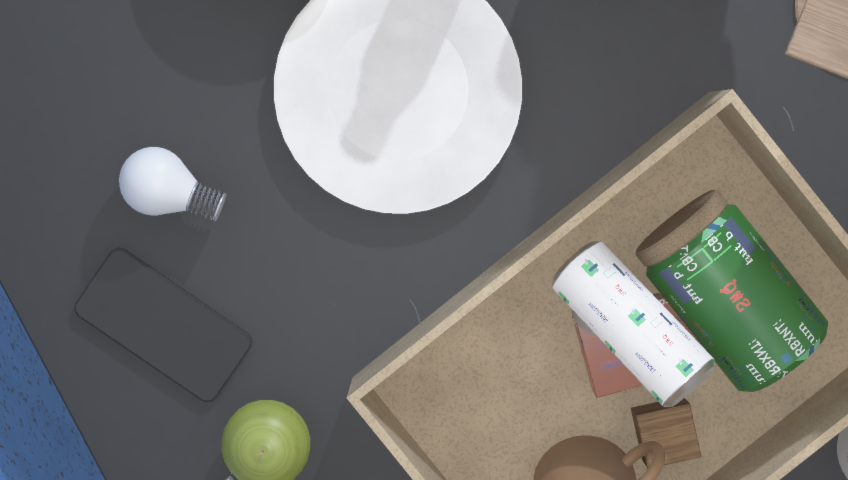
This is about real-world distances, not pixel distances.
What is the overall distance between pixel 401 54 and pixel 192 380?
32.2 centimetres

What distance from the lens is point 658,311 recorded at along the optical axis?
141.0cm

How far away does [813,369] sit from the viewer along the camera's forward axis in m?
1.547

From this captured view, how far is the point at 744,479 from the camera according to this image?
1.473 meters

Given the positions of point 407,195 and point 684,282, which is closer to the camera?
point 684,282

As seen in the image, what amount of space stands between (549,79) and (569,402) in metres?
0.270

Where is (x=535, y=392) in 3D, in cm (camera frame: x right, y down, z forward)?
(9.3, 12.8, 154.9)

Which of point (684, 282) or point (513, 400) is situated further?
point (513, 400)

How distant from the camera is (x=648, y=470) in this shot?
1447 mm

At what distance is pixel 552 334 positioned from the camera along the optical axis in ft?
5.071

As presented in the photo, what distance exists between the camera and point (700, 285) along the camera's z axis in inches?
56.10

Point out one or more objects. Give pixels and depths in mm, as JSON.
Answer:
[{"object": "jar", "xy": [732, 292], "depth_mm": 1421}, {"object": "can", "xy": [632, 323], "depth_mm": 1402}]

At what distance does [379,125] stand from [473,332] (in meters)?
0.189

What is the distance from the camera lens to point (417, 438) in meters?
1.551

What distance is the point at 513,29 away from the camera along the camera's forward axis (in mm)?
1533

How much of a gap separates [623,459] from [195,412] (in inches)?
14.13

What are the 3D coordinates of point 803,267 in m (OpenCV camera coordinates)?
(0.316, 0.023, 1.542)

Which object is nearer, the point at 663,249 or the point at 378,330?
the point at 663,249
